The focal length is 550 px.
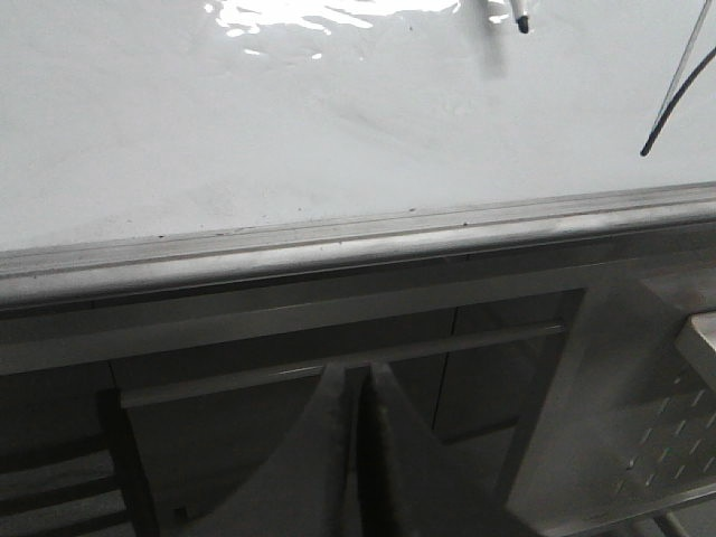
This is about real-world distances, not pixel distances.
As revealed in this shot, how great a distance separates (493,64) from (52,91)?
0.19 m

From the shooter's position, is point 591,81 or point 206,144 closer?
point 206,144

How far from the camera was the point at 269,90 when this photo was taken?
234 mm

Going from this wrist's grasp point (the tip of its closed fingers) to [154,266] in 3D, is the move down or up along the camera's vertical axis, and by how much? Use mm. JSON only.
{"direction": "up", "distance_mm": 25}

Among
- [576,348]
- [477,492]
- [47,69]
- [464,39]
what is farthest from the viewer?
[576,348]

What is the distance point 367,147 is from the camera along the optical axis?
24.3cm

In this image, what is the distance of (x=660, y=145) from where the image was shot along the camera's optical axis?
0.932 feet

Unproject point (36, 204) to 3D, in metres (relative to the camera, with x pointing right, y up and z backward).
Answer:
(-0.119, 0.016, -0.206)

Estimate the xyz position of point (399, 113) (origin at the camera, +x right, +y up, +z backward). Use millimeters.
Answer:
(19, 60, -248)

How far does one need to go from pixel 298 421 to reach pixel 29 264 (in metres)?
0.16

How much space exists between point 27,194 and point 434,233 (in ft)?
0.53

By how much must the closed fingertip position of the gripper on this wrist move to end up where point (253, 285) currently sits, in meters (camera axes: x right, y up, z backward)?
(-0.042, 0.017, -0.108)

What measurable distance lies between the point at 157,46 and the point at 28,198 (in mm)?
77

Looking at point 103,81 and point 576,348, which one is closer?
point 103,81

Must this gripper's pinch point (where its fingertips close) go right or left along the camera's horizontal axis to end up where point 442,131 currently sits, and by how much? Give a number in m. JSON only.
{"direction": "right", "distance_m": 0.039}

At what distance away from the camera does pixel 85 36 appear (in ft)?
0.71

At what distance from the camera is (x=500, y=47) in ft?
0.87

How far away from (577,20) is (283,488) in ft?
0.91

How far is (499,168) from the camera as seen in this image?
0.26 metres

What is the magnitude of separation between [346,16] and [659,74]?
0.17m

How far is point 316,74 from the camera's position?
0.24 metres

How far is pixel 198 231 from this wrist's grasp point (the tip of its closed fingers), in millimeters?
128

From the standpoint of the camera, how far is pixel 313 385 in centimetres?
33.2

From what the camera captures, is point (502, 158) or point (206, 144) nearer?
point (206, 144)

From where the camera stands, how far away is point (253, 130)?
0.23 m

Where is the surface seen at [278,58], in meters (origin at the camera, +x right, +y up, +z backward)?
(-0.034, 0.080, -0.236)

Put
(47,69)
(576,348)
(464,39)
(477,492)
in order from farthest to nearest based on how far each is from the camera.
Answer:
(576,348) > (464,39) > (47,69) > (477,492)
